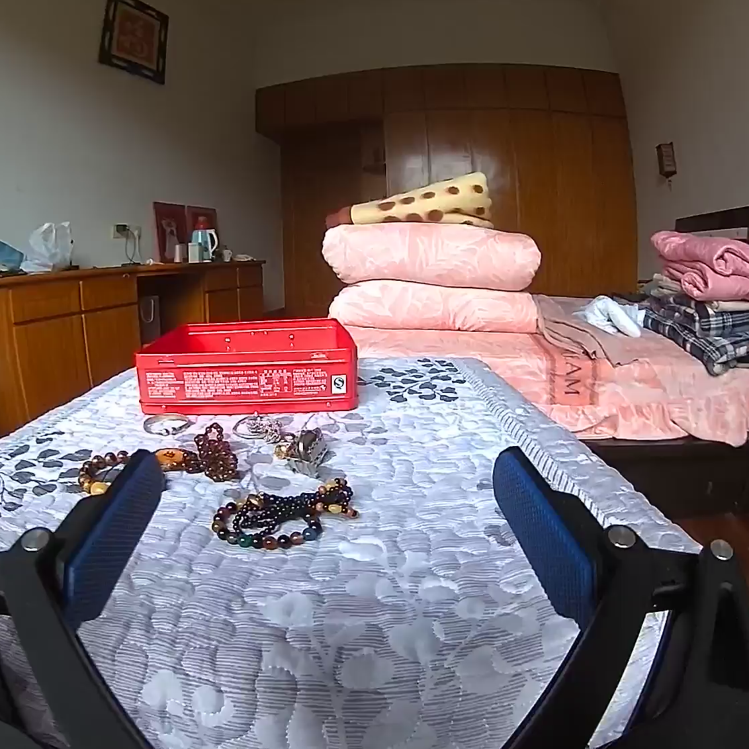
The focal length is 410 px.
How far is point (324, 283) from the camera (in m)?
4.421
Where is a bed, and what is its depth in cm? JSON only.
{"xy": [662, 373], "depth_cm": 76.6}
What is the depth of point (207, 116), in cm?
313.8
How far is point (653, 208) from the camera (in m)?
2.451
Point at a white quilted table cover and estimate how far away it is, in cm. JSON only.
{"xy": [327, 614], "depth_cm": 15.7}
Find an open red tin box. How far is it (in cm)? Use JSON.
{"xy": [248, 365], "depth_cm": 42.2}
